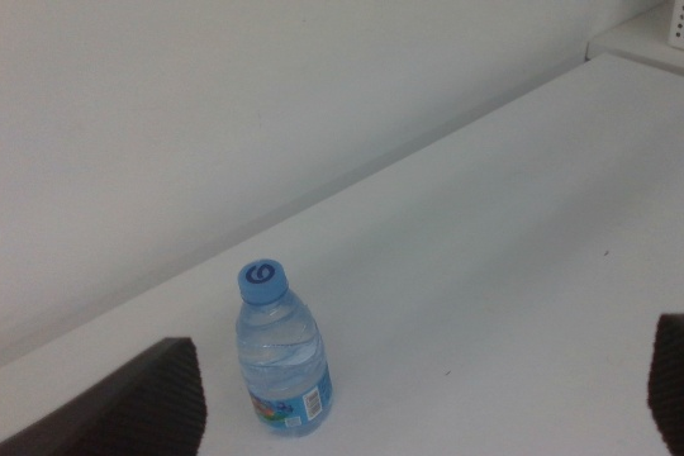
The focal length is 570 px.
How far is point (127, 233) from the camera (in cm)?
63.2
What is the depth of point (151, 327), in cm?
57.2
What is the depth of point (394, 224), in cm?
65.5
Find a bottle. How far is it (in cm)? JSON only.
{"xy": [281, 350], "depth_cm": 40.6}
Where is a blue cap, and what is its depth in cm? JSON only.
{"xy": [262, 276], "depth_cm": 39.0}
